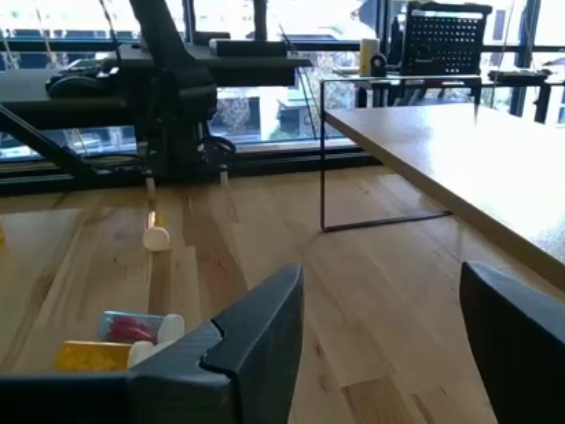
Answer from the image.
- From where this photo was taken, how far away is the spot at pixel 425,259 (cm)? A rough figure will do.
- About 47 cm
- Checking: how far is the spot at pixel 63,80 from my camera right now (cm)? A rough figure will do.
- About 102 cm
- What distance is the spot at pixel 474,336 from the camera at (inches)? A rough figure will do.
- About 4 in
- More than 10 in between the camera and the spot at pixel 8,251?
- Yes
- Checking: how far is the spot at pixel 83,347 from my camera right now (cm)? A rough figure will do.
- About 34 cm
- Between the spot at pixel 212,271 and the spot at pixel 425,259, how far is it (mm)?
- About 225 mm
